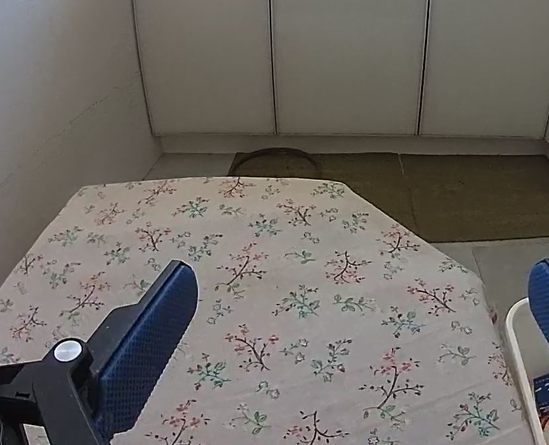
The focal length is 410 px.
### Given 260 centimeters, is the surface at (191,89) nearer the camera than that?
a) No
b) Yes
b)

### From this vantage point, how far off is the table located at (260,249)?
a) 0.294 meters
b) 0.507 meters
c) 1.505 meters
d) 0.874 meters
b)

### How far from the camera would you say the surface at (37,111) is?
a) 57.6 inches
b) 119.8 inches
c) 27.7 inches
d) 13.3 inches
c)

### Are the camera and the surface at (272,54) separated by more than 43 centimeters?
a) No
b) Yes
b)

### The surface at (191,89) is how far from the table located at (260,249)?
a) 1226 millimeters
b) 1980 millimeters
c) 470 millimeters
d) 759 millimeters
d)

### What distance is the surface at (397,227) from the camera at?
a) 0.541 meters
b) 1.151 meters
a)

